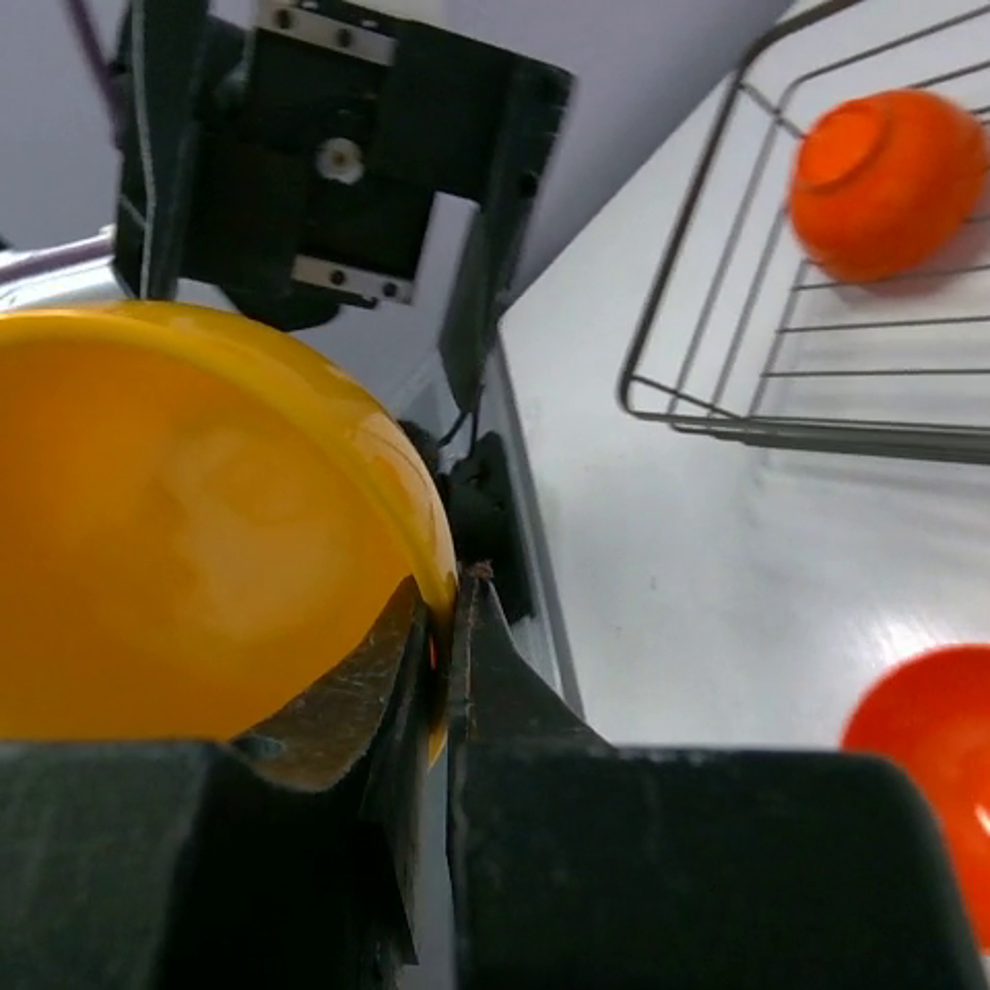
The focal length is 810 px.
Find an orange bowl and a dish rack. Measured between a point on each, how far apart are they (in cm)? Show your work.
Orange bowl: pixel (889, 170), depth ≈ 42.5 cm
Dish rack: pixel (982, 355), depth ≈ 41.9 cm
Difference across the image ≈ 10.9 cm
Depth difference = 42.5 - 41.9 = 0.6 cm
Distance = √(difference across the image² + depth difference²) = √(10.9² + 0.6²) = 10.9 cm
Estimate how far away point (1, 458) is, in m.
0.155
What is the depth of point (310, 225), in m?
0.297
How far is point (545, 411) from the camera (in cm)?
72.4
